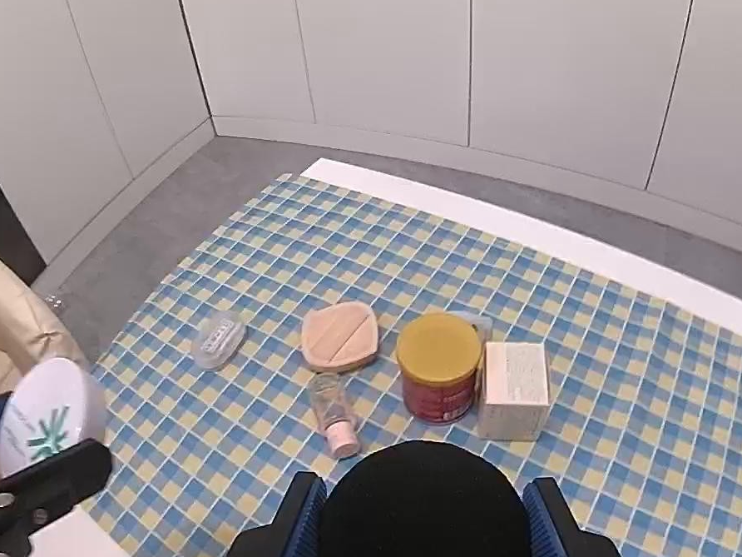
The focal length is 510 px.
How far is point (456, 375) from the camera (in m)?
0.33
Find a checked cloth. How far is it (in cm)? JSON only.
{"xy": [650, 463], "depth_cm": 34.5}
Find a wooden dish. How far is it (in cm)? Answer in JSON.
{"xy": [339, 337], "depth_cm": 40.1}
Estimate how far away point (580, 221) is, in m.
1.20
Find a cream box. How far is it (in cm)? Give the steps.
Position in the image: (513, 391)
Endpoints: (512, 441), (514, 342)
Span in pixels = sqrt((514 - 512)^2 + (441 - 342)^2) = 99 px
Real span: about 7.0 cm
Depth = focal length * real span / span in pixels = 510 * 7.0 / 99 = 36.1 cm
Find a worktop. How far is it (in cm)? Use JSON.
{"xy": [524, 251], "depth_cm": 47.7}
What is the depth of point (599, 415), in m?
0.37
